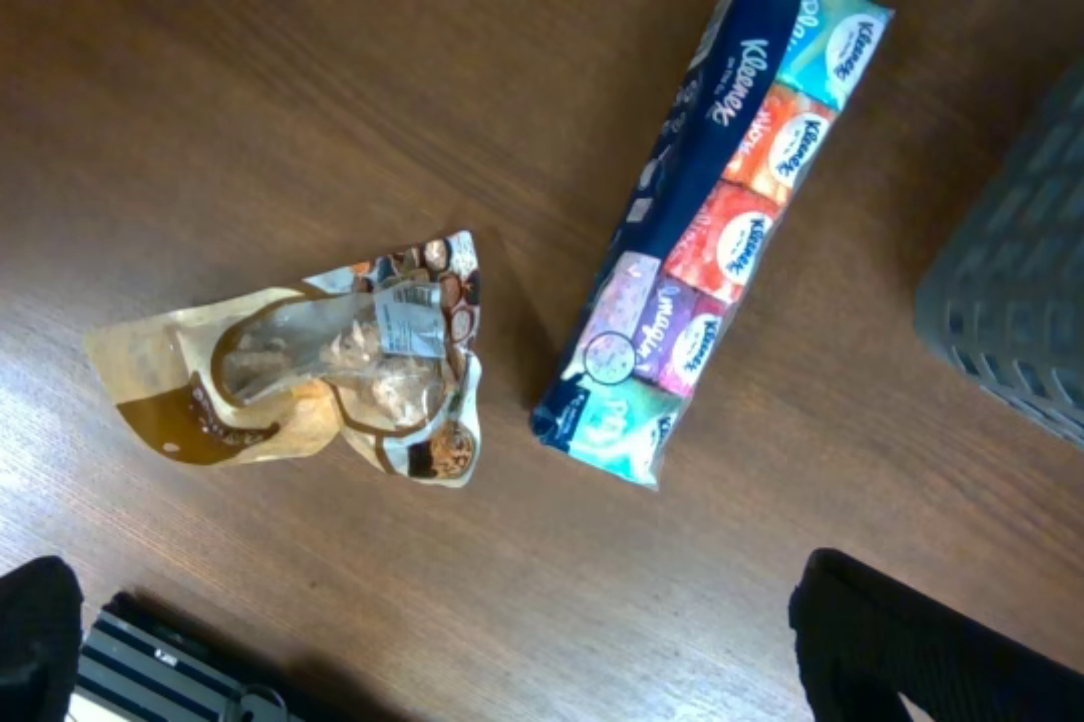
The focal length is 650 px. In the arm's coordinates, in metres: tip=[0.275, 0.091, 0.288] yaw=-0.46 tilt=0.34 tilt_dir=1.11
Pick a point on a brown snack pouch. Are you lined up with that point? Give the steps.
Brown snack pouch: at (249, 374)
Spot straight below the gripper: (467, 371)
Gap right in the picture ≈ -0.120 m
Gap up in the picture ≈ -0.004 m
Picture right, in the arm's axes = (cos(yaw), sin(yaw)) = (cos(-0.46), sin(-0.46)) = (0.896, -0.444)
Picture up, in the arm's axes = (-sin(yaw), cos(yaw)) = (0.444, 0.896)
Move = gap right · picture right + gap up · picture up = -0.120 · (0.896, -0.444) + (-0.004) · (0.444, 0.896) = (-0.109, 0.050) m
Goal = tip + move = (0.275, 0.091) + (-0.109, 0.050) = (0.166, 0.141) m
Distance to move = √((-0.109)² + 0.050²) = 0.120 m
Lined up (within 0.02 m)? 0.120 ≥ 0.02, so no
